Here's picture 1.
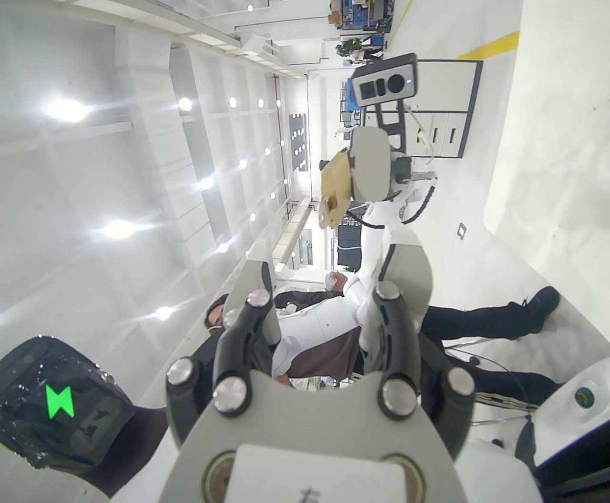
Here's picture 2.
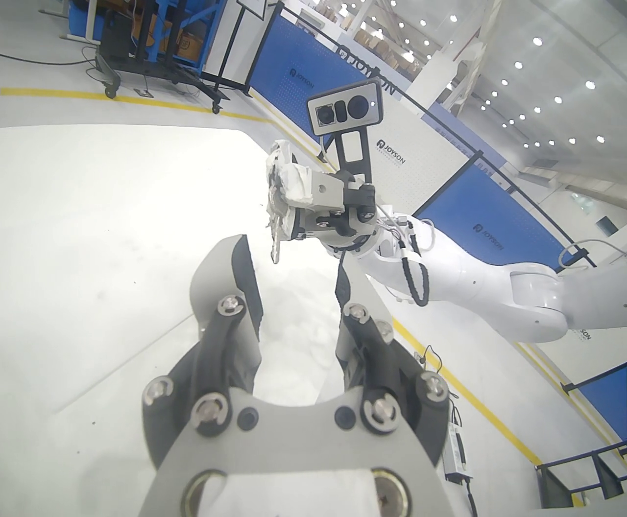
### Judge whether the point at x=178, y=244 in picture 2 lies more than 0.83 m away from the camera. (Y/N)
N

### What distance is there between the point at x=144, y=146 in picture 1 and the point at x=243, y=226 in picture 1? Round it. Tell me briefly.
Roughly 3.7 m in a straight line.

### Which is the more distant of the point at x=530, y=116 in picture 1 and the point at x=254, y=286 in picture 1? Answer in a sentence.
I think the point at x=530, y=116 in picture 1.

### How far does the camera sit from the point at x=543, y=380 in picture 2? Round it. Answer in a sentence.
It's roughly 2.5 m from the lens.

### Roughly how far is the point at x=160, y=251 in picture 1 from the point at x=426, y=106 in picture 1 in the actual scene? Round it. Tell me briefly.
4.8 m

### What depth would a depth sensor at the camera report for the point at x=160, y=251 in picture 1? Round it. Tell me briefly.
Around 4.4 m.

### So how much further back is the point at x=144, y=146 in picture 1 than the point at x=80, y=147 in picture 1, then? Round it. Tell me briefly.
Close to 0.8 m.

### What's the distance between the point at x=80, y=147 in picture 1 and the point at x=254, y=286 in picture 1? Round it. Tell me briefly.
4.2 m

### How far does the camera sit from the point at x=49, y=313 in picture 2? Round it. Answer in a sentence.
It's 0.2 m away.

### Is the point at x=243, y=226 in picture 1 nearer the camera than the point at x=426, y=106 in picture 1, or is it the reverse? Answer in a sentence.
The nearer one is the point at x=426, y=106 in picture 1.

